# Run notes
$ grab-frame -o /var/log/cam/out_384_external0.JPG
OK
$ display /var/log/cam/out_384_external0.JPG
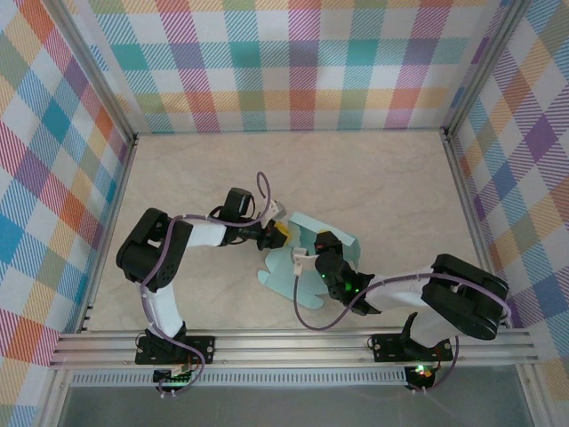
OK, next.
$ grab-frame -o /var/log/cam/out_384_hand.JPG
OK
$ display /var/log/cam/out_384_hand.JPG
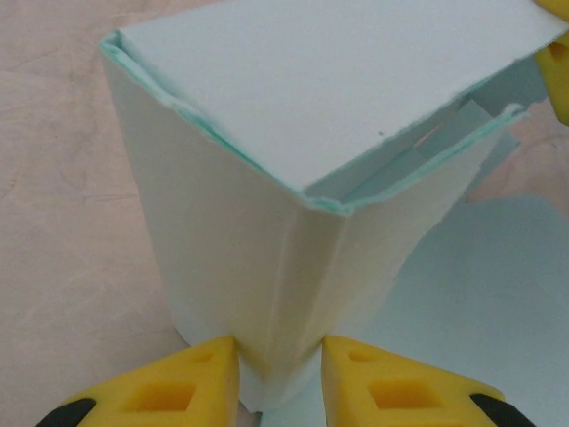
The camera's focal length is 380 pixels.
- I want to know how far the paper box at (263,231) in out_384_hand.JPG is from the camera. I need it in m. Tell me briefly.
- Depth: 0.055 m.
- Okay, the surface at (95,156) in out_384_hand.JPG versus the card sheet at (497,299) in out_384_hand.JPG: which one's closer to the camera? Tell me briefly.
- The nearer one is the surface at (95,156) in out_384_hand.JPG.
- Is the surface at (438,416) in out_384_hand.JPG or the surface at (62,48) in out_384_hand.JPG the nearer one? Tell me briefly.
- That would be the surface at (438,416) in out_384_hand.JPG.
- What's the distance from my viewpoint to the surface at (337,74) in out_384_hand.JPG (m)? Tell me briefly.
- 0.062 m from the camera.
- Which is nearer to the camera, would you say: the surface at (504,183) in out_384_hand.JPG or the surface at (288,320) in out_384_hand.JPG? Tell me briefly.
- That's the surface at (288,320) in out_384_hand.JPG.
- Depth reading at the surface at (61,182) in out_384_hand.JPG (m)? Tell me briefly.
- It's 0.139 m away.
